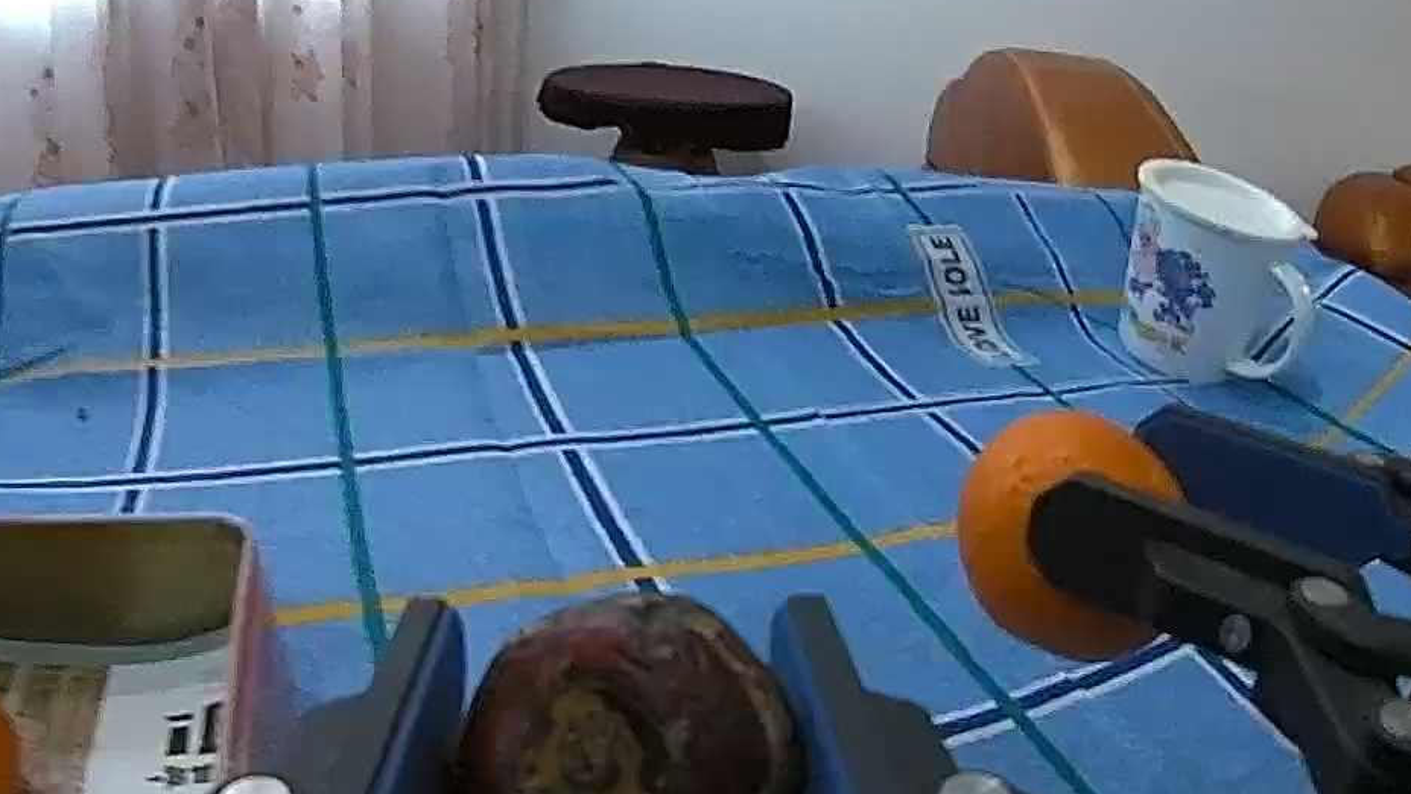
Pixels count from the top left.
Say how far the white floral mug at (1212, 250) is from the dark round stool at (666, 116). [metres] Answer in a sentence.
Between the white floral mug at (1212, 250) and the dark round stool at (666, 116), the distance is 1.732 m.
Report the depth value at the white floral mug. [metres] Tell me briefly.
The white floral mug sits 0.386 m from the camera.
